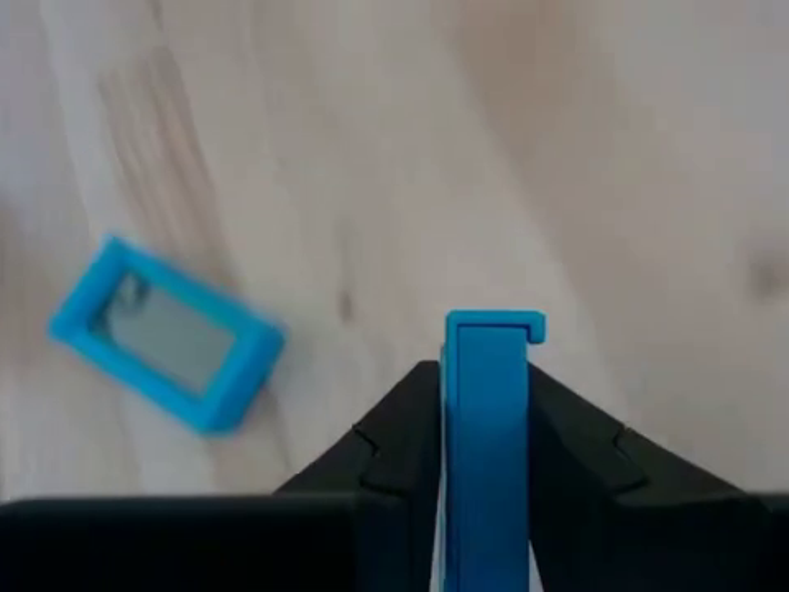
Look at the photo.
The blue clock-like block at (212, 408) — how long is it? [centimeters] Format: JSON
Answer:
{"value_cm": 6.4}
What's the blue clock-like block at (212, 408)'s width? [centimeters] Format: JSON
Answer:
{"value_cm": 3.5}
Guess how far the blue clock-like block at (212, 408) is from the lens. [centimeters] Format: JSON
Answer:
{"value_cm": 14.6}
